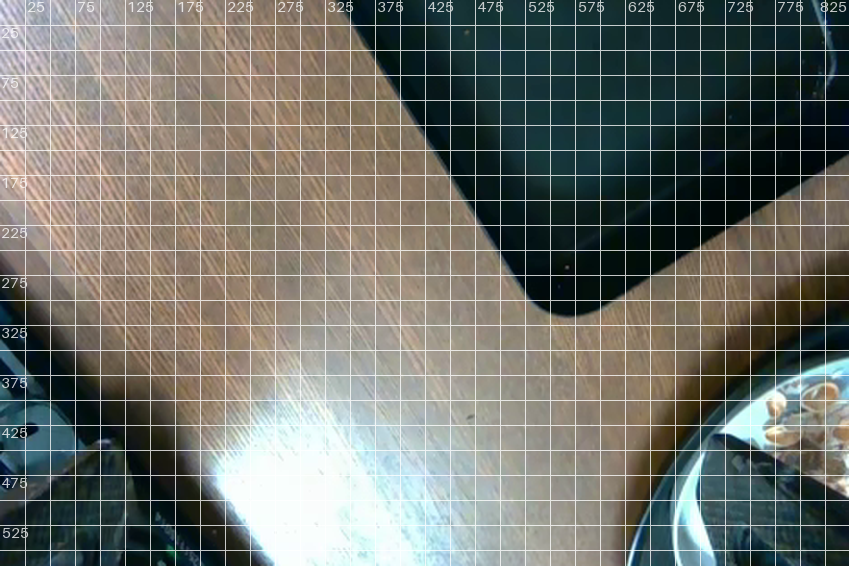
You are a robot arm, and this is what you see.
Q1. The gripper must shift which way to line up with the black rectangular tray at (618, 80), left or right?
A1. My answer: right.

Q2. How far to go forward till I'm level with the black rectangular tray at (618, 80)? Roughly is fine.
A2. About 0.20 m.

